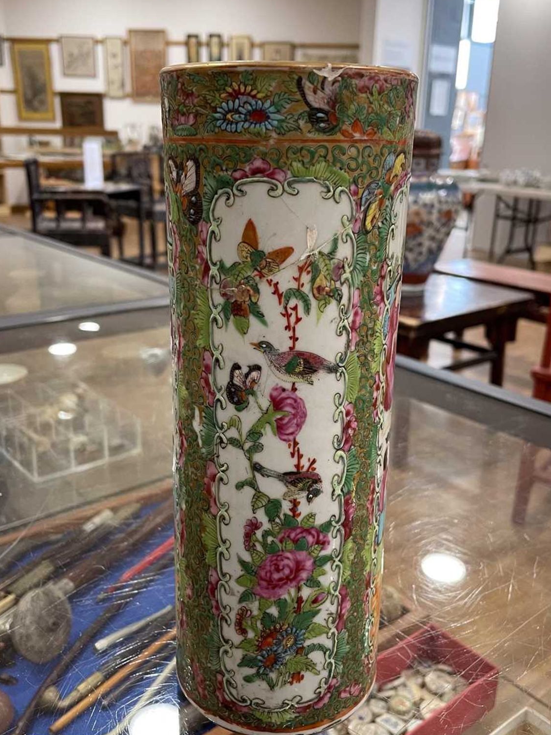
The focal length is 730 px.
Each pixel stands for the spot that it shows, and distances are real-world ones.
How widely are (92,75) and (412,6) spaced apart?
11.3 ft

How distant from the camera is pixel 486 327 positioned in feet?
7.79

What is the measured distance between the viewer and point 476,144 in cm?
675

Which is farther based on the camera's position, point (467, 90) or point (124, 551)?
point (467, 90)

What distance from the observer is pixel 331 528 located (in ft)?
1.32

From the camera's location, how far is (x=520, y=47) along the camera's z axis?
536 centimetres

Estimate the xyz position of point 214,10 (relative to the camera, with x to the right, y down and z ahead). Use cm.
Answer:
(-60, -354, 724)

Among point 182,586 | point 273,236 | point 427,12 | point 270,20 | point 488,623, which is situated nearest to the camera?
point 273,236

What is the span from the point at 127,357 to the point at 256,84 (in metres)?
0.86

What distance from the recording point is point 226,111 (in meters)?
0.34

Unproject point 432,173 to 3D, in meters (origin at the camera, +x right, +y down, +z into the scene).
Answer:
(0.38, -0.47, 1.76)

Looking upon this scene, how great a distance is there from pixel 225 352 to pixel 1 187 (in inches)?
311

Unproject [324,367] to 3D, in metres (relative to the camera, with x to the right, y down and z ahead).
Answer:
(0.03, 0.00, 0.37)

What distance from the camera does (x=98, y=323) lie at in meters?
1.30

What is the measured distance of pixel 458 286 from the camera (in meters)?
2.05

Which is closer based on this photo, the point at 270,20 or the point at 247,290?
the point at 247,290

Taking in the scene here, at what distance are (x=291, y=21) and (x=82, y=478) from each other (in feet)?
23.8

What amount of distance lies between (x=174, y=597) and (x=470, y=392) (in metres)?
0.59

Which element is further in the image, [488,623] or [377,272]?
[488,623]

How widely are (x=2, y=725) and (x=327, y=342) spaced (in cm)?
33

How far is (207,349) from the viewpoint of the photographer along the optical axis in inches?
15.0

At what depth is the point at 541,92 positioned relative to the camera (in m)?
5.29

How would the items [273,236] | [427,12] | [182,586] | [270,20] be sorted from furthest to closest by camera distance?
[270,20], [427,12], [182,586], [273,236]
